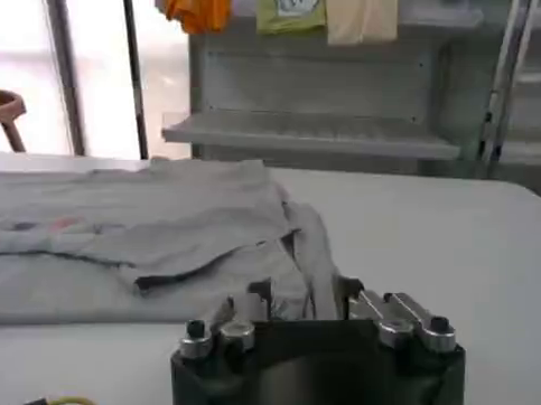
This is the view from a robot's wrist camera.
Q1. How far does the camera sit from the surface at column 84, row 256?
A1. Around 34.0 cm.

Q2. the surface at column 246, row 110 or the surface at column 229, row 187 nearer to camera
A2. The surface at column 229, row 187, I think.

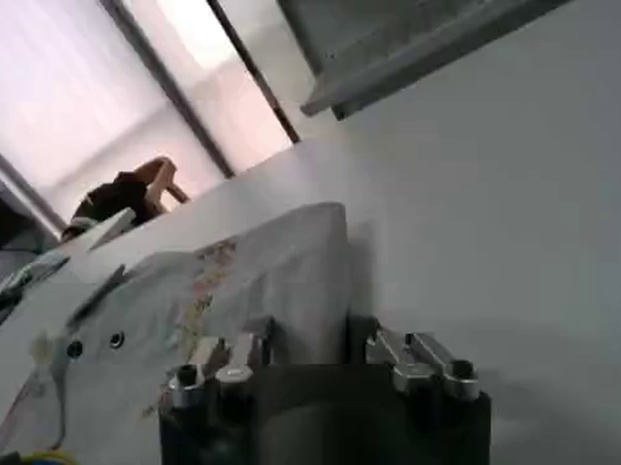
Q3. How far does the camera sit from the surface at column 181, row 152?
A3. Around 204.6 cm.

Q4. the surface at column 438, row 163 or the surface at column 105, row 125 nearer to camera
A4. The surface at column 438, row 163, I think.

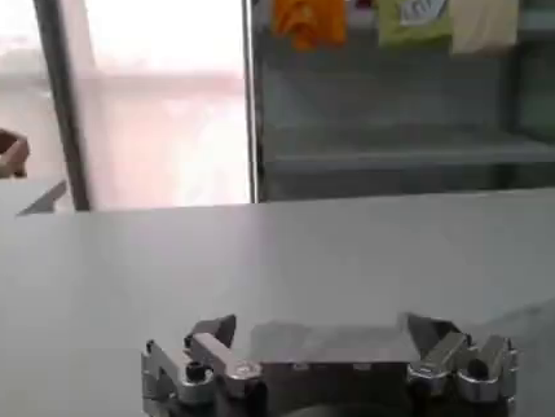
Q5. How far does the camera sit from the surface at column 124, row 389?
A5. Around 28.8 cm.

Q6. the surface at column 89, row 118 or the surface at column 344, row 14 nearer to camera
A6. The surface at column 344, row 14, I think.

